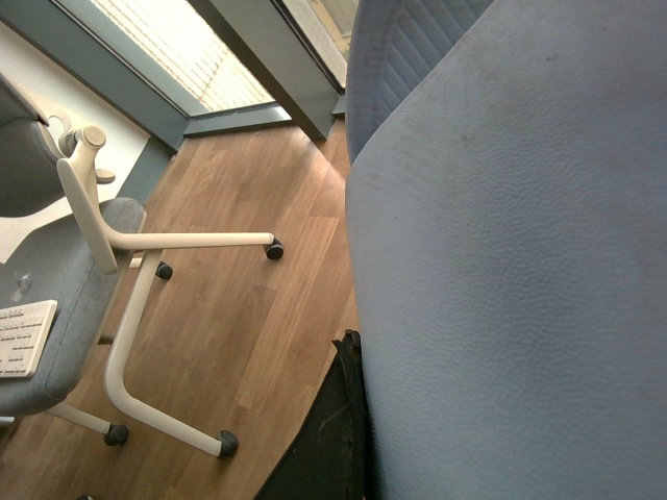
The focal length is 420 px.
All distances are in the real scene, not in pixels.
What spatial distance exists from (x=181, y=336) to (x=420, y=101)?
1.175m

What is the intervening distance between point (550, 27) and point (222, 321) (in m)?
1.091

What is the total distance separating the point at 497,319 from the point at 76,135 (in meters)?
0.860

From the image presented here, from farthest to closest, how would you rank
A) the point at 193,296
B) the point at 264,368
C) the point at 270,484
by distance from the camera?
the point at 193,296
the point at 264,368
the point at 270,484

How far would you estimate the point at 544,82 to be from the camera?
6.7 centimetres

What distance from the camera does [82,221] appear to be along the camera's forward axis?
63.0 centimetres

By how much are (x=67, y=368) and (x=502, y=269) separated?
2.433 feet

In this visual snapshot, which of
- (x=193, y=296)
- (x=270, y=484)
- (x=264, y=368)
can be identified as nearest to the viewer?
(x=270, y=484)

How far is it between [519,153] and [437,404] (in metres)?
0.042

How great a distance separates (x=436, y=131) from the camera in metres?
0.075

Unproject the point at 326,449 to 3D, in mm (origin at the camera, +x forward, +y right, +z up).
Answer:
(64, -1, -30)

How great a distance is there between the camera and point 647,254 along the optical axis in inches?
2.40

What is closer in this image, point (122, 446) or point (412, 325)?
point (412, 325)

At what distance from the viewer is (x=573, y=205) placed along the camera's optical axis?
6.3 cm

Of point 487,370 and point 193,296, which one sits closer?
point 487,370

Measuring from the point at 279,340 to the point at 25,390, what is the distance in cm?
47.7

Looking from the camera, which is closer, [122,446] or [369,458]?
[369,458]

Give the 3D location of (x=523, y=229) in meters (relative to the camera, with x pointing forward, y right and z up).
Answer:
(0.064, 0.030, 0.004)

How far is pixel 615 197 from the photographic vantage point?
0.062 m

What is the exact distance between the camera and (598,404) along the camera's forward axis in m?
0.062

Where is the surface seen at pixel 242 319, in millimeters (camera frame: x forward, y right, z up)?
(1051, -230, -160)

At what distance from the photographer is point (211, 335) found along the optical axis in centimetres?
108.1

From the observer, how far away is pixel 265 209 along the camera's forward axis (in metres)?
1.241
